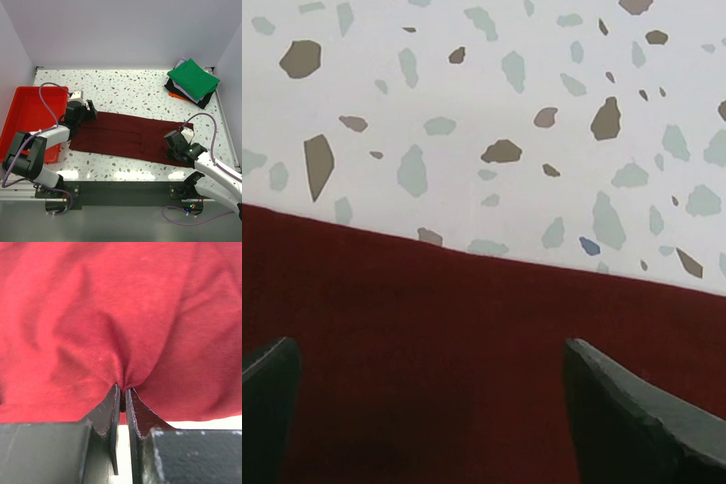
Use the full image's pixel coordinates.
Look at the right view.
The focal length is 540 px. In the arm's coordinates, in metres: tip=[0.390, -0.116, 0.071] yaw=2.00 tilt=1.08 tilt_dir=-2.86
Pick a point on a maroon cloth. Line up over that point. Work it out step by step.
Maroon cloth: at (464, 368)
Where the gripper would land: (393, 359)
Offset right in the image ≈ 0.027 m
Offset up in the image ≈ -0.004 m
Image right, in the arm's axes = (cos(yaw), sin(yaw)) = (cos(2.00), sin(2.00)) = (-0.416, 0.909)
Image up, in the arm's axes = (-sin(yaw), cos(yaw)) = (-0.909, -0.416)
Move = offset right × image right + offset up × image up = 0.027 × (-0.416, 0.909) + (-0.004) × (-0.909, -0.416) = (-0.008, 0.026) m
New position = tip + move = (0.390, -0.116) + (-0.008, 0.026) = (0.382, -0.090) m
Distance to move = √((-0.008)² + 0.026²) = 0.027 m
Lined up before the move (within 0.02 m)? 0.027 ≥ 0.02, so no
